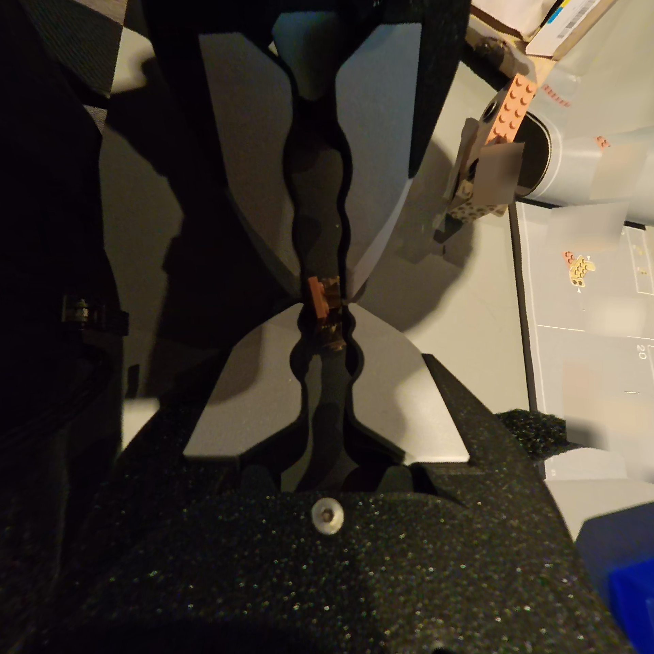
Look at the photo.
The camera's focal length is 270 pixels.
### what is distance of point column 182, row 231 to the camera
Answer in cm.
Approximately 14.5 cm

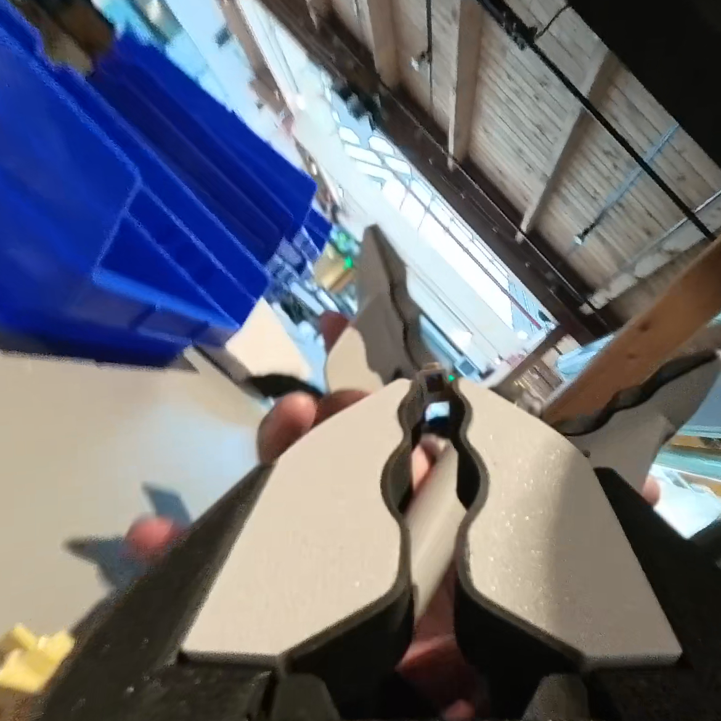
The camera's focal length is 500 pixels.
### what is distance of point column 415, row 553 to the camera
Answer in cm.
Approximately 14.3 cm

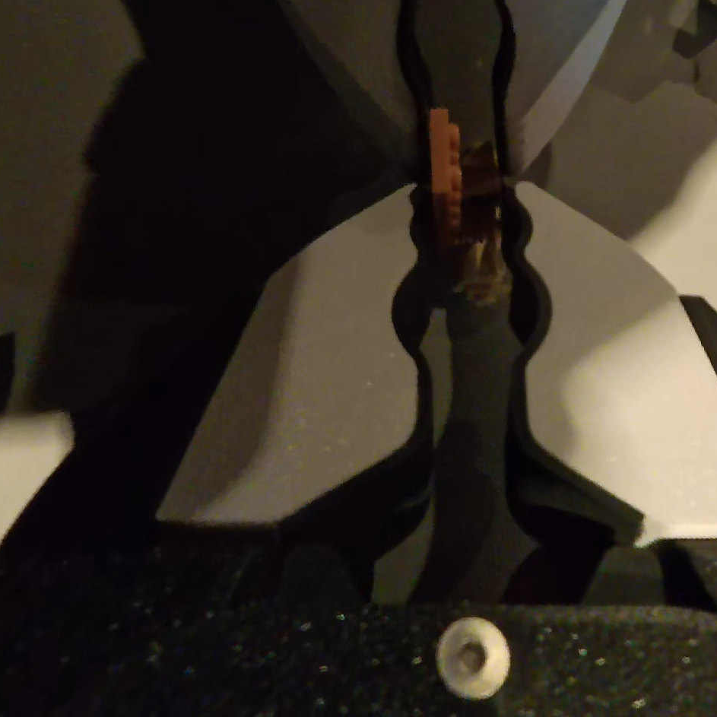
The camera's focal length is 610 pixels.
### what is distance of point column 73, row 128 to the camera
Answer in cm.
Approximately 14.5 cm

